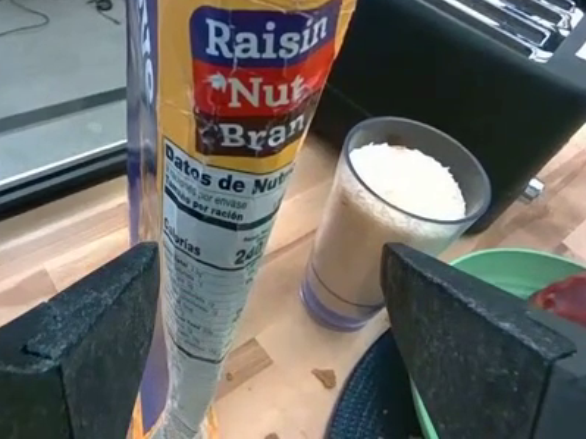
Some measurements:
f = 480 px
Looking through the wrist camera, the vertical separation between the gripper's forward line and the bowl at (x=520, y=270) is 5.8 inches down.
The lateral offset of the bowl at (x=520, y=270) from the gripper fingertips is 9.0 inches right.
